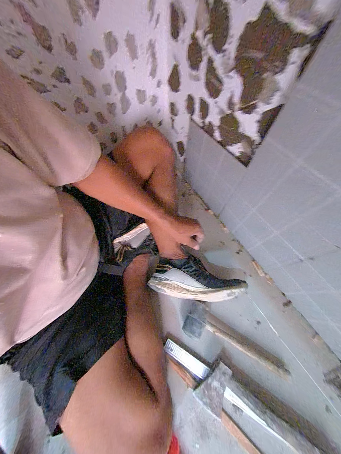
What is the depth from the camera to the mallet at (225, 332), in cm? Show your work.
Edges: (190, 305), (287, 377)
True size parallel to the image plane ≈ 33.8 cm
Apparent size = sqrt((287 - 190)^2 + (377 - 305)^2) = 121 px
Focal length ≈ 150 px
Depth = focal length * true size / apparent size = 150 * 33.8 / 121 = 41.9 cm
